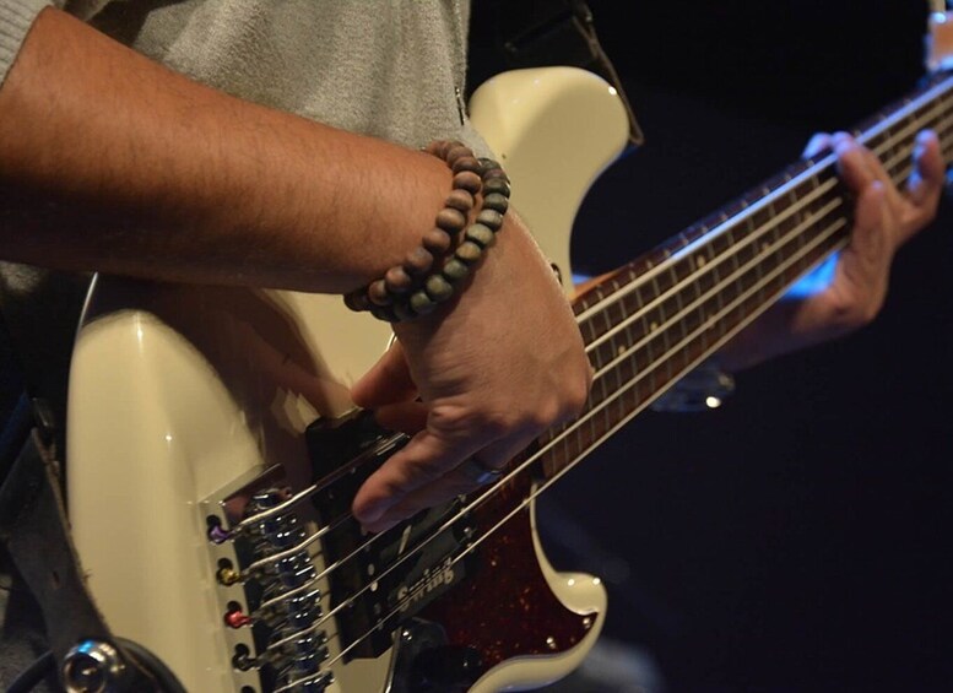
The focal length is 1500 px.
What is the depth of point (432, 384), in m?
0.527
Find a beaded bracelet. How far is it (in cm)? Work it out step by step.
Pixel: (440, 239)
Edges: (388, 321), (496, 162)
Apparent size = √((496 - 388)² + (321 - 162)²) = 192 px
Physical size ≈ 6.6 cm
Distance from the camera = focal length × physical size / apparent size = 1500 × 6.6 / 192 = 51.6 cm
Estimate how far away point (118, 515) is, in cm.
50.3
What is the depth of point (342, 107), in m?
0.603
